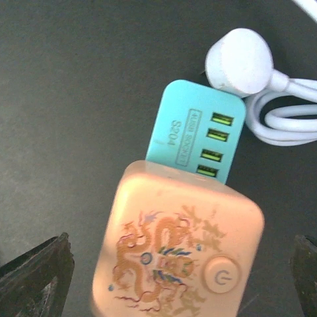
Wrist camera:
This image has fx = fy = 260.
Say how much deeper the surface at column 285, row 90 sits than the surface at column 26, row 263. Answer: Around 9 cm
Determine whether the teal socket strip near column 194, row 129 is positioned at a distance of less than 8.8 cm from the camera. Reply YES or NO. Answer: NO
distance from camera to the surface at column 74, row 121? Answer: Around 18 cm
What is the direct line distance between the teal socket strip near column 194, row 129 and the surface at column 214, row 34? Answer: Around 7 cm
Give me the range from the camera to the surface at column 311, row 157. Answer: Around 18 cm
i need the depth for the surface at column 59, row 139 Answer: Around 18 cm
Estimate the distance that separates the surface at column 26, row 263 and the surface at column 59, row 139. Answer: Around 12 cm
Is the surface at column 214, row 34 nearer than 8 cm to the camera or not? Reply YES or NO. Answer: NO
